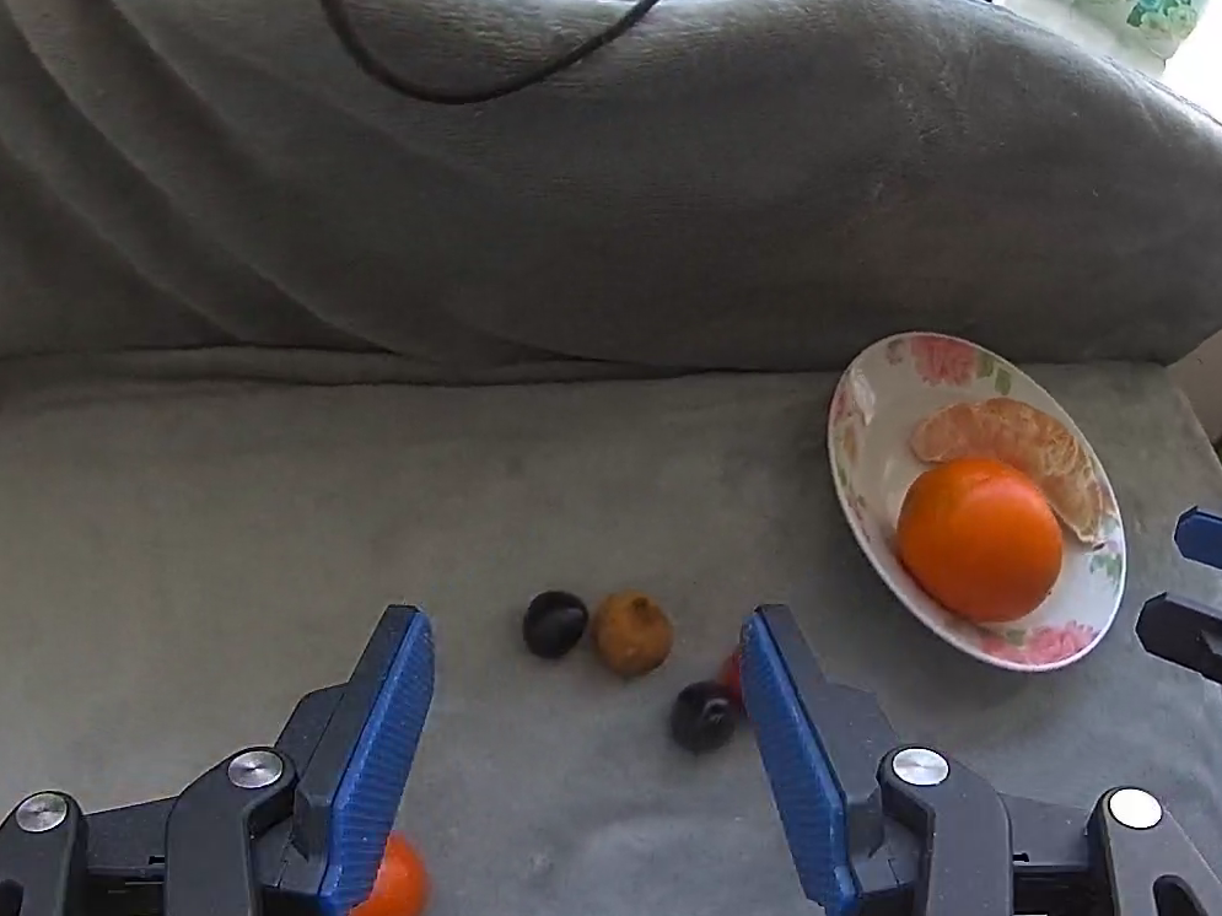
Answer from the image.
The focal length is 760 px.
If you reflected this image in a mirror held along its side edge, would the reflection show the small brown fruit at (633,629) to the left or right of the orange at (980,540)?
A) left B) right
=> B
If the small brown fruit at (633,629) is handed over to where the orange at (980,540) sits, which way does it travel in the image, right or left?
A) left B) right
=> B
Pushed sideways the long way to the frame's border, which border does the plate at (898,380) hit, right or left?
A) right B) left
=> B
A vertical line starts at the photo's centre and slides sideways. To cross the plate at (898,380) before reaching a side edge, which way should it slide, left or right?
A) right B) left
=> A
